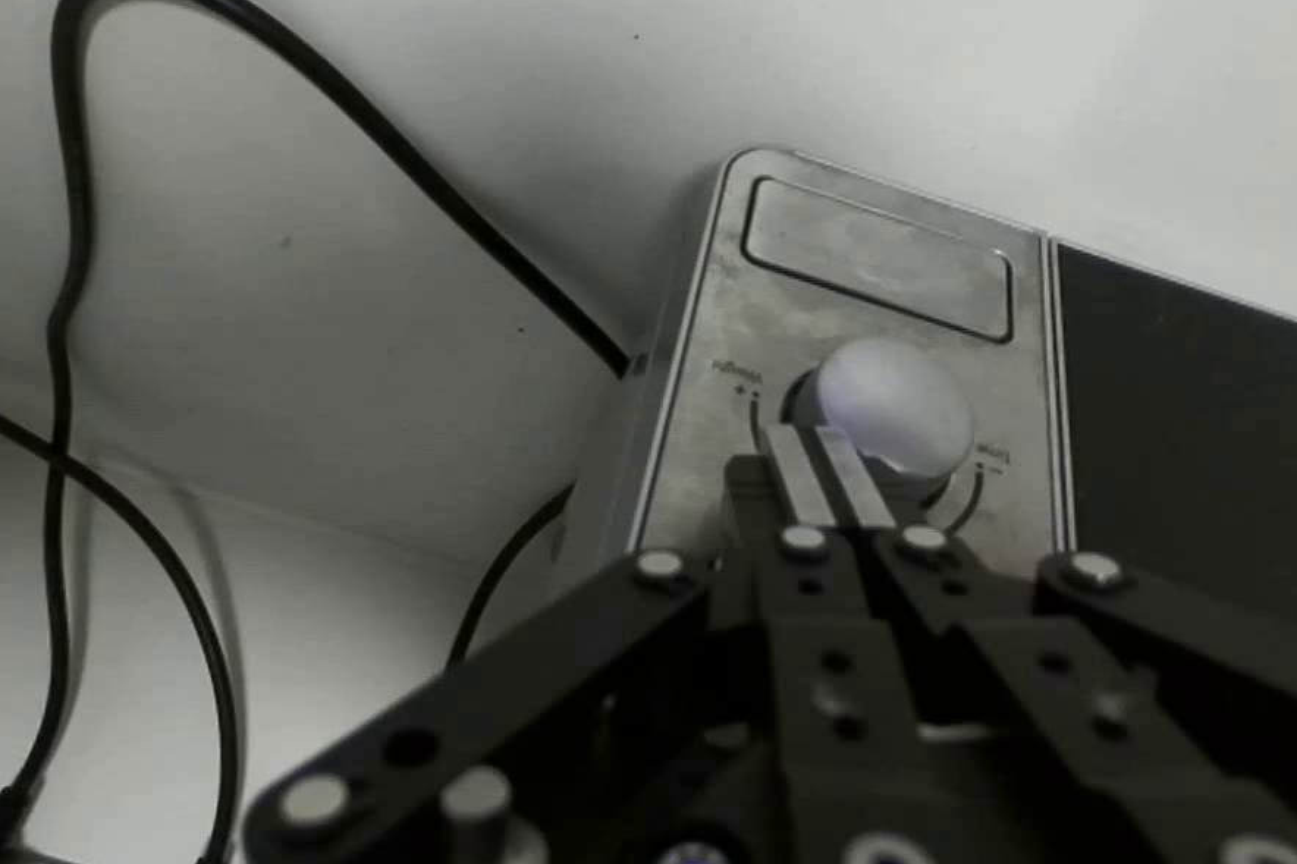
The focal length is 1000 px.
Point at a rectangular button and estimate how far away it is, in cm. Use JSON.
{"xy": [878, 257], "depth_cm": 21.6}
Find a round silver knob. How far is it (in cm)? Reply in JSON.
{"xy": [898, 409], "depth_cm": 17.9}
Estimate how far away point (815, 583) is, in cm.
11.5
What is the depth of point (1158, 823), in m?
0.073
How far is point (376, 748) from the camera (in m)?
0.088
